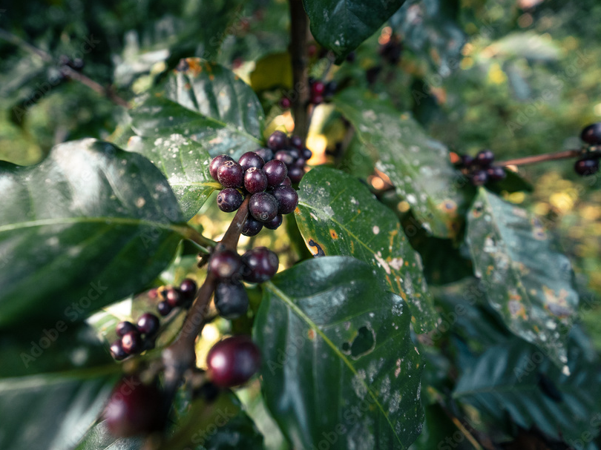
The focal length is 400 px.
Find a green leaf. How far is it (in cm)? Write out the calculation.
Position in the image: (523, 273)
Edge pixels: (480, 190), (566, 362)
Size in pixels = √((566 − 480)² + (362 − 190)²) = 192 px
Real size ≈ 11.0 cm
Depth = focal length × real size / size in pixels = 400 × 11.0 / 192 = 22.9 cm
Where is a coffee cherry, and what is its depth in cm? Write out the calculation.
Position in the image: (133, 408)
Edge pixels: (113, 435), (152, 385)
Size in pixels = √((152 − 113)² + (435 − 385)²) = 63 px
Real size ≈ 1.5 cm
Depth = focal length × real size / size in pixels = 400 × 1.5 / 63 = 9.5 cm
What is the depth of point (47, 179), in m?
0.132
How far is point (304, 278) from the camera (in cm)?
13.4
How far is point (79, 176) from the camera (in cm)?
13.1
